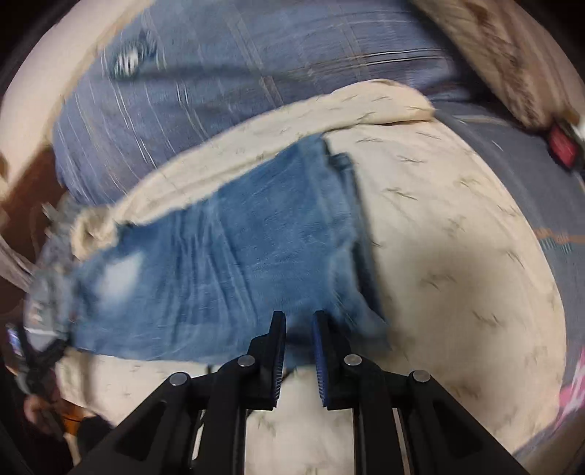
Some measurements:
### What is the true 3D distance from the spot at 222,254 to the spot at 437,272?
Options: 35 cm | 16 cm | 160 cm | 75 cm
16 cm

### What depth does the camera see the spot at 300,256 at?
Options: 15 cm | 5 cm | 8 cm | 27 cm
15 cm

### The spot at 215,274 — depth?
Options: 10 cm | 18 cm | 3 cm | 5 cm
18 cm

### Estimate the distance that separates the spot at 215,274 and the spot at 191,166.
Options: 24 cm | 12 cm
24 cm

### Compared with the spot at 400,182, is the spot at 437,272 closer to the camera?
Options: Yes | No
Yes

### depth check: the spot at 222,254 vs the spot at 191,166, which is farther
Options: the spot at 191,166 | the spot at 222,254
the spot at 191,166

